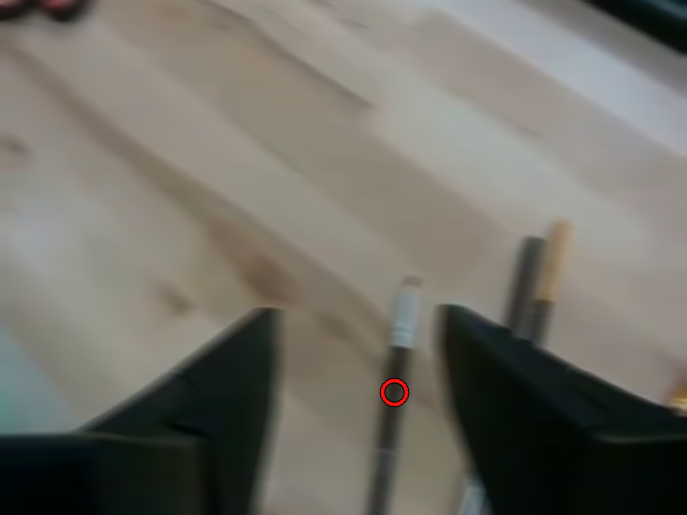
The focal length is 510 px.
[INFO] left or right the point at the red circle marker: right
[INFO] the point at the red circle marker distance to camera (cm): 24
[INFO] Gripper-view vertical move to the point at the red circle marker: down
